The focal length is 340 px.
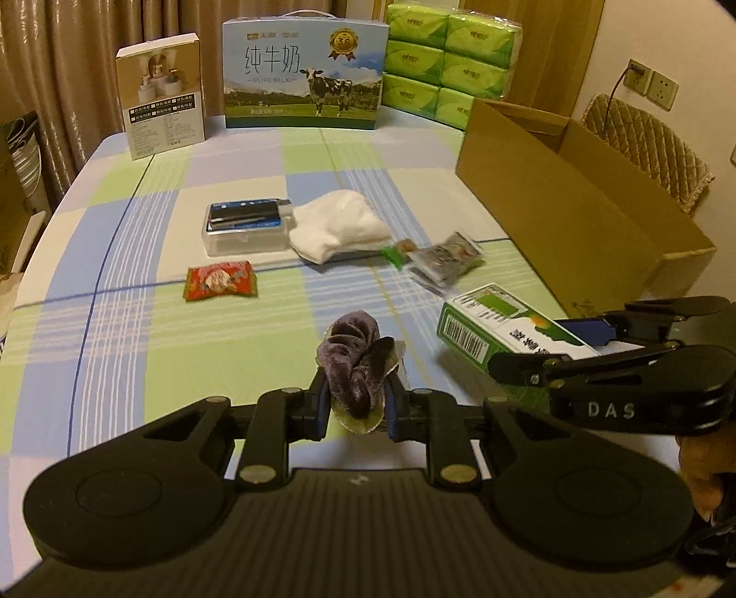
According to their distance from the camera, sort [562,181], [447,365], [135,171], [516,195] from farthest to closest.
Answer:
[135,171]
[516,195]
[562,181]
[447,365]

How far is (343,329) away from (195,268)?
0.214m

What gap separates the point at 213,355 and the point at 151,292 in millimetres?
100

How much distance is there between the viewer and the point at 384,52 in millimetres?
460

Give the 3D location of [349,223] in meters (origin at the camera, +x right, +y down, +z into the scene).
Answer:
(-0.009, -0.062, 0.304)

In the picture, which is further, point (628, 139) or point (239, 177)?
point (628, 139)

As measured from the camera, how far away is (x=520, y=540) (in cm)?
4.0

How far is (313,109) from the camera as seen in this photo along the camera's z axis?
1.732ft

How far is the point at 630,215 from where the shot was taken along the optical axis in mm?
382

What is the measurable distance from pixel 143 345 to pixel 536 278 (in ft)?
1.312

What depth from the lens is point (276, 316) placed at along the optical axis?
28.3 cm

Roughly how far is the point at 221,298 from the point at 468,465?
26.9 centimetres

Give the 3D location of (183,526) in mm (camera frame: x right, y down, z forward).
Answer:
(-29, 39, 42)

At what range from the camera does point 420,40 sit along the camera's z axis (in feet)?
1.745

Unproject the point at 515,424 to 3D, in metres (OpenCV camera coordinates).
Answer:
(0.040, 0.034, 0.077)

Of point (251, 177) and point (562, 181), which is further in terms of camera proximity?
point (251, 177)

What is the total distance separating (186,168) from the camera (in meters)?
0.430

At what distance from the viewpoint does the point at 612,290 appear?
253 mm

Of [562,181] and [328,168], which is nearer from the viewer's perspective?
[562,181]

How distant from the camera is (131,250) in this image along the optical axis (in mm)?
312

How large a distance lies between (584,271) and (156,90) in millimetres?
601

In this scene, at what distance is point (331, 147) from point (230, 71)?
22.3 centimetres

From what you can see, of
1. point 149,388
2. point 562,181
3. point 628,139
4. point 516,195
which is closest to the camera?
point 149,388
